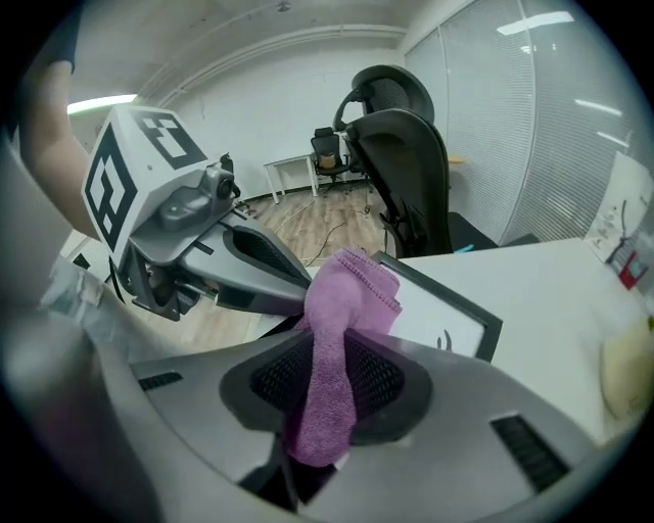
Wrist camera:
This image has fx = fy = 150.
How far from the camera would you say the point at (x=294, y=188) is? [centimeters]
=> 307.6 cm
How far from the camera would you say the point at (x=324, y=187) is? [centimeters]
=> 306.7 cm
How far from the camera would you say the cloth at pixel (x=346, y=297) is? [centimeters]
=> 12.1 cm
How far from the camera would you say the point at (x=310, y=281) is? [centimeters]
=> 13.6 cm
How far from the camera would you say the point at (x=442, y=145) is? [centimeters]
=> 15.0 cm
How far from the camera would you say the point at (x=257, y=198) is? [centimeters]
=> 321.5 cm
